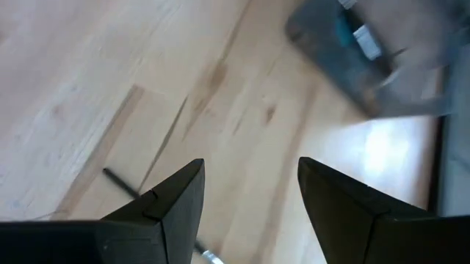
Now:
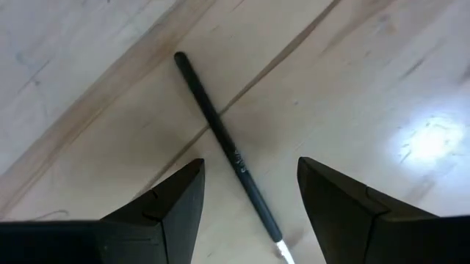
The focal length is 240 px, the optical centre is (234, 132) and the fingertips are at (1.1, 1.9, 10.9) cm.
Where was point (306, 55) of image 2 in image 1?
[175, 143]
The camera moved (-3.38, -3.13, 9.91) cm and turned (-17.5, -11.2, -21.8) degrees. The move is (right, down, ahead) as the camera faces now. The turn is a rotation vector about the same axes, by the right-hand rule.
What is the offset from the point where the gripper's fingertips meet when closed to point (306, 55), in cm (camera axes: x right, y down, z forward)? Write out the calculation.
Same point in image 1: (175, 143)
Lens distortion: small
Corrected for the turn = (175, 143) rotated by (17.5, 11.2, 21.8) degrees = (235, 56)
Shift in x = 235 - 306 = -71 px
Pixels from centre = 235 - 234 = 1 px
Depth = (focal length * move right - pixels from centre * move ahead) / shift = (240 * (-3.38) - 1 * 9.91) / (-71) = (-811.2 - 9.91) / (-71) = -821.11 / (-71) = 11.6 cm
Right of the camera = (x - centre x) * depth / focal length = (306 - 234) * 11.6 / 240 = 3.5 cm
Down from the camera = (y - centre y) * depth / focal length = (55 - 132) * 11.6 / 240 = -3.7 cm
From the fingertips = (right, down, depth) - fingertips = (3.5, -3.7, 11.6) - (1.1, 1.9, 10.9) = (2.4, -5.6, 0.7) cm
Would the fingertips close on that exact spot? no
